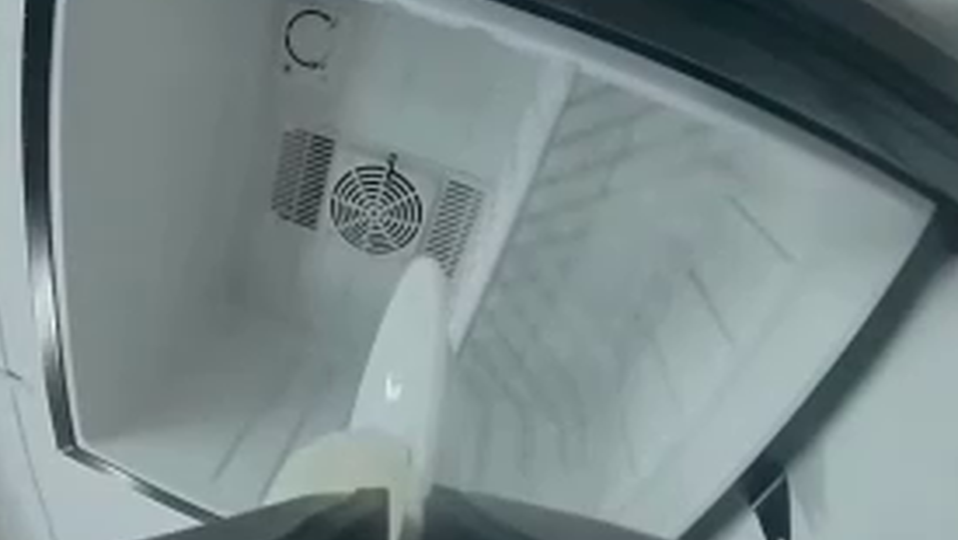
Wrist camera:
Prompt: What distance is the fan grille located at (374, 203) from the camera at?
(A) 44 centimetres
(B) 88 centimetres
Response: A

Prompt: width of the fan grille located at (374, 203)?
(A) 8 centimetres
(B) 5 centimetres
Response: A

